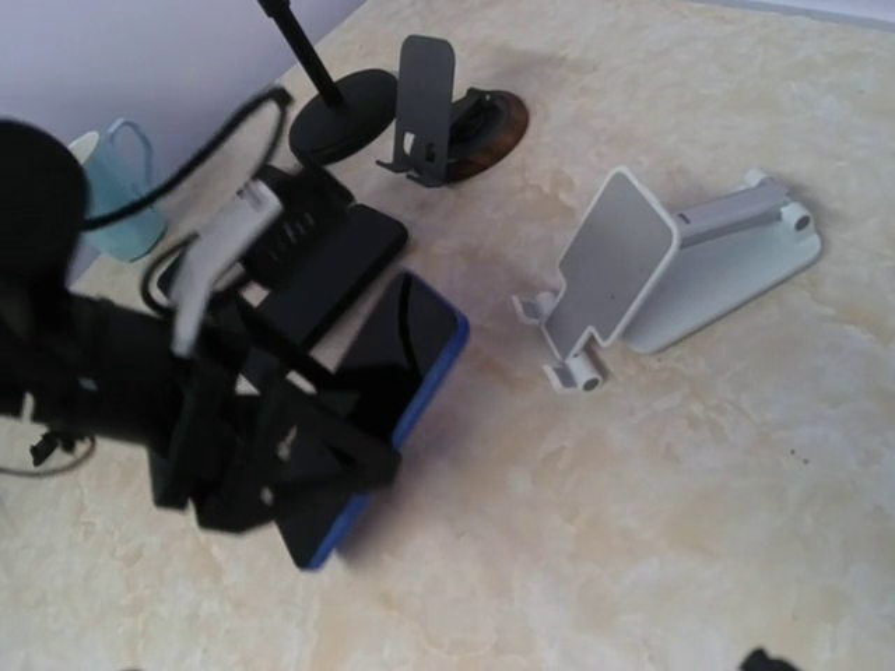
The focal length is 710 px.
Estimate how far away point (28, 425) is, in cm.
58.3
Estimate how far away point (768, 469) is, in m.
0.283
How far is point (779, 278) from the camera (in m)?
0.330
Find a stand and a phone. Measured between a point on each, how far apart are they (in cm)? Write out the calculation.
Stand: at (650, 276), depth ≈ 30.4 cm
Phone: at (414, 334), depth ≈ 32.9 cm
Gap across the image ≈ 10.7 cm
Depth gap = 32.9 - 30.4 = 2.5 cm
Distance = sqrt(gap across the image^2 + depth gap^2) = sqrt(10.7^2 + 2.5^2) = 11.0 cm
